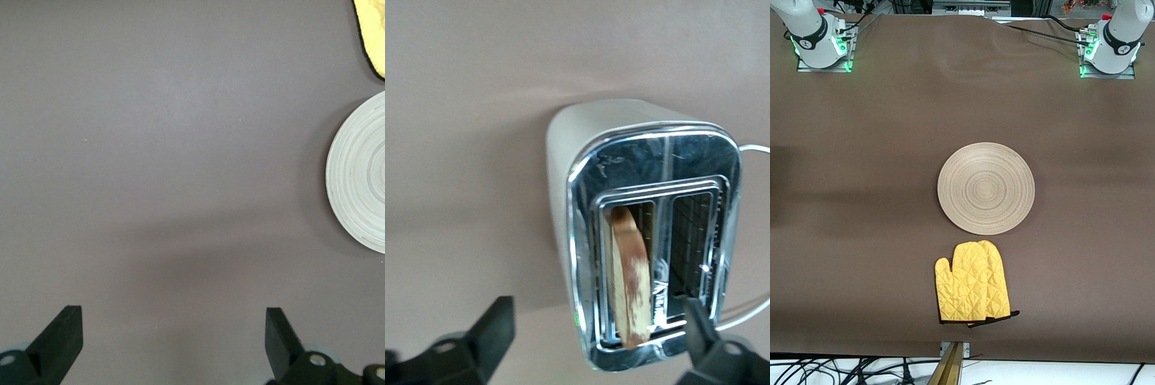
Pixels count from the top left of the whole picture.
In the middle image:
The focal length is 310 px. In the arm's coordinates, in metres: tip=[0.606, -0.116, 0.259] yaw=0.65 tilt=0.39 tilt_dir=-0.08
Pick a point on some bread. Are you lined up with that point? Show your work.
Bread: at (631, 272)
Spot straight below the gripper: (575, 234)
Gap right in the image ≈ 0.032 m
Gap up in the image ≈ -0.017 m
Image right, in the arm's axes = (cos(yaw), sin(yaw)) = (cos(0.65), sin(0.65)) = (0.796, 0.605)
Image up, in the arm's axes = (-sin(yaw), cos(yaw)) = (-0.605, 0.796)
Move = gap right · image right + gap up · image up = 0.032 · (0.796, 0.605) + (-0.017) · (-0.605, 0.796) = (0.036, 0.006) m
Goal = tip + move = (0.606, -0.116) + (0.036, 0.006) = (0.642, -0.110) m
Distance to move = √(0.036² + 0.006²) = 0.036 m
Lined up (within 0.02 m)? 0.036 ≥ 0.02, so no
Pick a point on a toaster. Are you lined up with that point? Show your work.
Toaster: at (564, 160)
Spot straight below the gripper: (575, 234)
Gap right in the image ≈ -0.001 m
Gap up in the image ≈ 0.053 m
Image right, in the arm's axes = (cos(yaw), sin(yaw)) = (cos(0.65), sin(0.65)) = (0.796, 0.605)
Image up, in the arm's axes = (-sin(yaw), cos(yaw)) = (-0.605, 0.796)
Move = gap right · image right + gap up · image up = -0.001 · (0.796, 0.605) + 0.053 · (-0.605, 0.796) = (-0.033, 0.042) m
Goal = tip + move = (0.606, -0.116) + (-0.033, 0.042) = (0.573, -0.074) m
Distance to move = √((-0.033)² + 0.042²) = 0.053 m
Lined up (within 0.02 m)? 0.053 ≥ 0.02, so no
